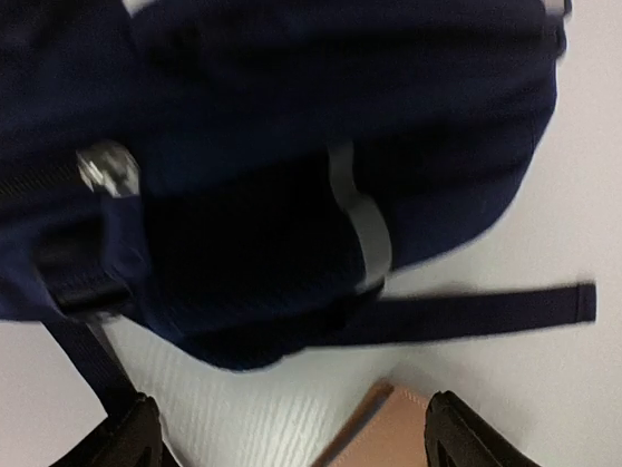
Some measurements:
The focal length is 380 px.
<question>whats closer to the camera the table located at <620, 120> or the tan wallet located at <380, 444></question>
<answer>The tan wallet.</answer>
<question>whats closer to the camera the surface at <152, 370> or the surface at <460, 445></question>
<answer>The surface at <460, 445>.</answer>
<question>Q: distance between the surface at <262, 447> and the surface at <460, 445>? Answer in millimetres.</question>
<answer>159 millimetres.</answer>
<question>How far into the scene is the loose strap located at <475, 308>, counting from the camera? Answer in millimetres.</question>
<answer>200 millimetres.</answer>
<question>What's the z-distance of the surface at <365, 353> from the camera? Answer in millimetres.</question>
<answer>201 millimetres.</answer>
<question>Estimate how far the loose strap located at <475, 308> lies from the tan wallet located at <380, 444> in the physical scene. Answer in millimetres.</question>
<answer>90 millimetres.</answer>
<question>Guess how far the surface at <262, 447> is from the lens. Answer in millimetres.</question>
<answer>195 millimetres.</answer>
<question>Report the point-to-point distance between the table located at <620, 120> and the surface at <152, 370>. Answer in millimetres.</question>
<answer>363 millimetres.</answer>
